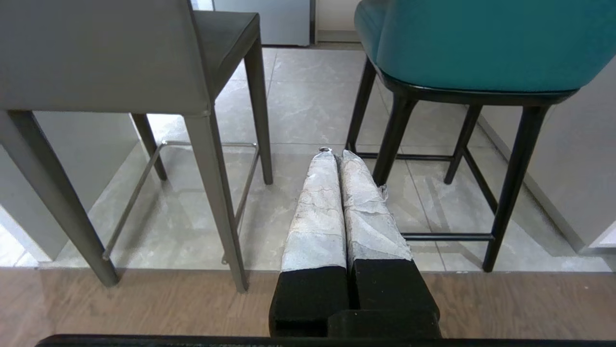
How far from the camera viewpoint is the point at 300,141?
1.336m

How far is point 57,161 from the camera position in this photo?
23.34 inches

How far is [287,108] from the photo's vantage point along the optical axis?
5.053 ft

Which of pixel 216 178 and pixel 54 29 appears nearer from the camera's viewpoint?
pixel 54 29

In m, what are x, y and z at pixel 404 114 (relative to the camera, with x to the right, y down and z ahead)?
(0.187, -0.124, 0.610)

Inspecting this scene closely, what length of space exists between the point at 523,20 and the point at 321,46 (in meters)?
1.897

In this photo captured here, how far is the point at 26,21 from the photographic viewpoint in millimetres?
385

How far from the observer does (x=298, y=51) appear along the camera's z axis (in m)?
2.098

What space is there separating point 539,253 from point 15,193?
1.442 metres

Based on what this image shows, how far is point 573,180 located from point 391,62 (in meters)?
0.729

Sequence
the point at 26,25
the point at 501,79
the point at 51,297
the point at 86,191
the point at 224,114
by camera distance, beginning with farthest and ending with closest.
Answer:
the point at 224,114, the point at 86,191, the point at 51,297, the point at 501,79, the point at 26,25

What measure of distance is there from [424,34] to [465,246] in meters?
0.717

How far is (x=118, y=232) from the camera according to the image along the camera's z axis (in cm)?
80.3

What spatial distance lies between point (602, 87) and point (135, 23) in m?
1.052

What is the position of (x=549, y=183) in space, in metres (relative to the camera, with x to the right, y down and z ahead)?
(0.753, 0.017, 0.961)

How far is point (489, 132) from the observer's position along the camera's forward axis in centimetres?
133.0

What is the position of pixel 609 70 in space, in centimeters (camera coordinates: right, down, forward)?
(75.9, -27.1, 77.5)

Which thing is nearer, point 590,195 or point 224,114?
point 590,195

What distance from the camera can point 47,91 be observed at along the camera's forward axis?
0.451m

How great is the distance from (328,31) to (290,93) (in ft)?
2.670

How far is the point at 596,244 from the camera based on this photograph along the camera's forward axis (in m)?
0.818

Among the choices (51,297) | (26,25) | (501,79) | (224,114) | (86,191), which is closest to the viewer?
(26,25)

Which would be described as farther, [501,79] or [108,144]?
[108,144]
